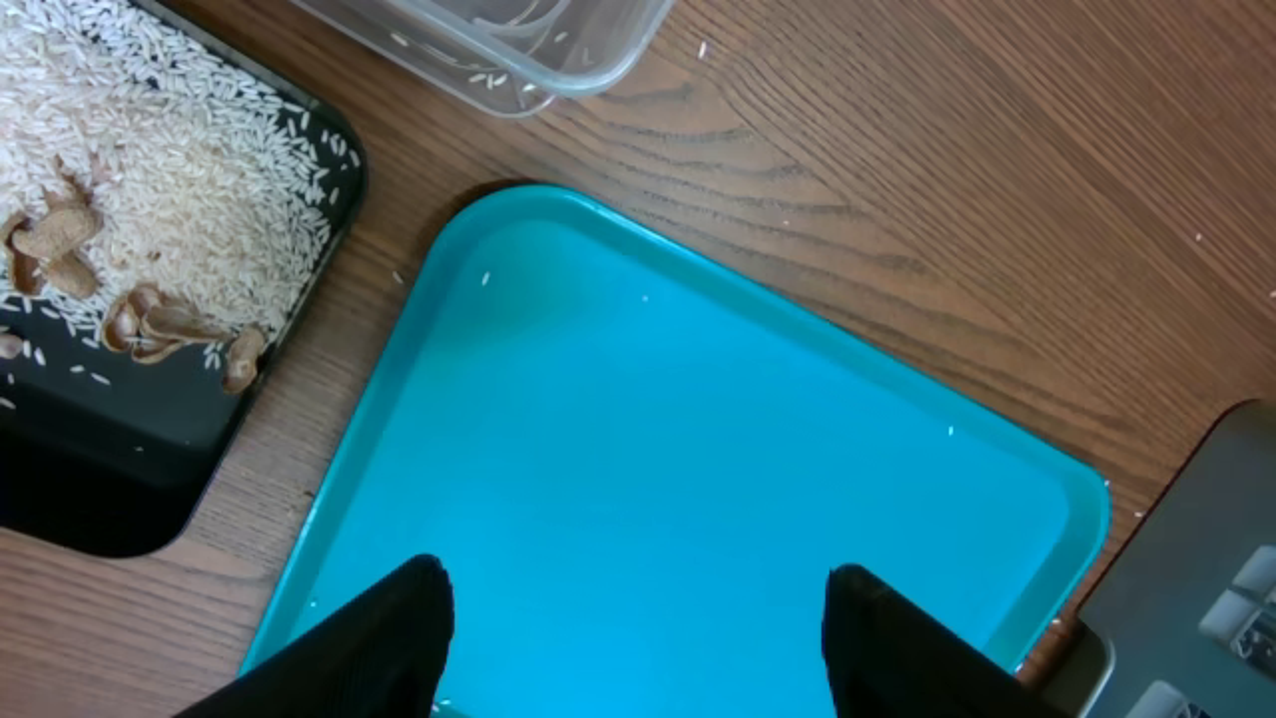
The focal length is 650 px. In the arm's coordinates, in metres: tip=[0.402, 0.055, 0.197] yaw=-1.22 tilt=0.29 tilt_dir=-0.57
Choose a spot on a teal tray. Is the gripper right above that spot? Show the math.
Teal tray: pixel (635, 439)
Spot straight below the gripper: (532, 312)
Error right in the picture ≈ 0.045 m
Error up in the picture ≈ -0.062 m
Picture right, in the arm's axes = (cos(yaw), sin(yaw)) = (cos(-1.22), sin(-1.22)) = (0.344, -0.939)
Picture up, in the arm's axes = (-sin(yaw), cos(yaw)) = (0.939, 0.344)
Move = error right × picture right + error up × picture up = 0.045 × (0.344, -0.939) + (-0.062) × (0.939, 0.344) = (-0.043, -0.064) m
New position = tip + move = (0.402, 0.055) + (-0.043, -0.064) = (0.359, -0.009) m
Length of the move = √((-0.043)² + (-0.064)²) = 0.077 m
Lined up (within 0.02 m)? 0.077 ≥ 0.02, so no
